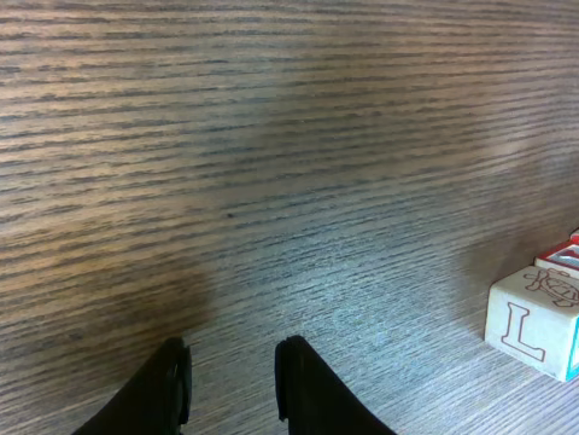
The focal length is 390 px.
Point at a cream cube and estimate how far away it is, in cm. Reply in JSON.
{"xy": [549, 309], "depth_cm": 14.4}
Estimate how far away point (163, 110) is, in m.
0.086
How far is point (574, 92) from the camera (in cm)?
15.8
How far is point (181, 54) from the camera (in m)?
0.085
